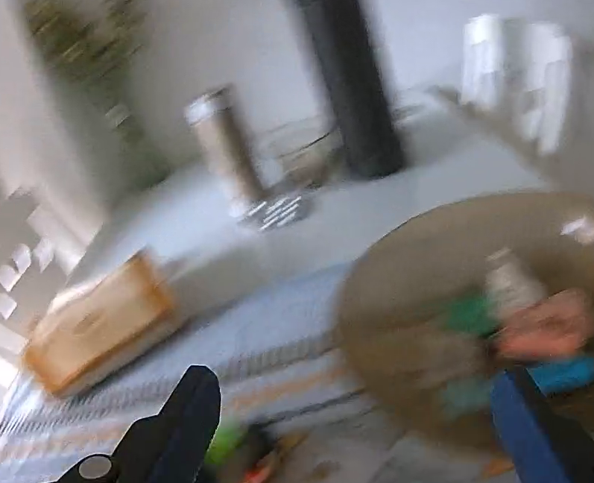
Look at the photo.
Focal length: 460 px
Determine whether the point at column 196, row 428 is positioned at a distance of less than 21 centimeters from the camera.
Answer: yes
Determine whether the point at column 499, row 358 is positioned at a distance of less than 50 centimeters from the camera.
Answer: yes
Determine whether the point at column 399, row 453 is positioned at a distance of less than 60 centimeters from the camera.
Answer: yes
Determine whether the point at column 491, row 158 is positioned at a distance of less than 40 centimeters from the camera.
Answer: no
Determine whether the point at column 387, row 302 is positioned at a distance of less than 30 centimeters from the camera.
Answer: no
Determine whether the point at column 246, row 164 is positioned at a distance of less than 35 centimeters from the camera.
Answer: no
